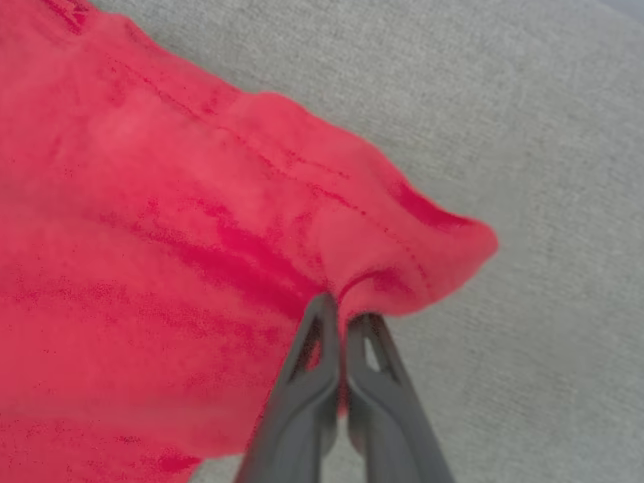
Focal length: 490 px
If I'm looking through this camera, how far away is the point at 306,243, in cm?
17.2 cm

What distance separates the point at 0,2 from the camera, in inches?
7.6 in

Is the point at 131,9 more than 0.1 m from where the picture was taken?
yes

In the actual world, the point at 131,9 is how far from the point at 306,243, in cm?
12.5 cm

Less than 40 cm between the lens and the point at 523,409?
yes

